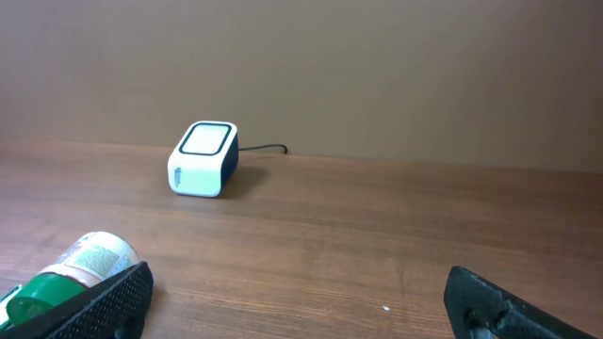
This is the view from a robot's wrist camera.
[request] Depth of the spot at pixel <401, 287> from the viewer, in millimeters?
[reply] 323 mm or so.
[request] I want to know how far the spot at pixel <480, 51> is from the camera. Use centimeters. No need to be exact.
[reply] Maybe 50 cm.
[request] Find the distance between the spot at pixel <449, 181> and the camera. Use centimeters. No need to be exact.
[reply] I'd say 54 cm.
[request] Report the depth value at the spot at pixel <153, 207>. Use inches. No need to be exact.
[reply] I'd estimate 18 in.
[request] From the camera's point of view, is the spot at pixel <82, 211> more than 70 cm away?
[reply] No
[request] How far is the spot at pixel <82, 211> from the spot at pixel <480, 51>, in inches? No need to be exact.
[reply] Close to 27 in.
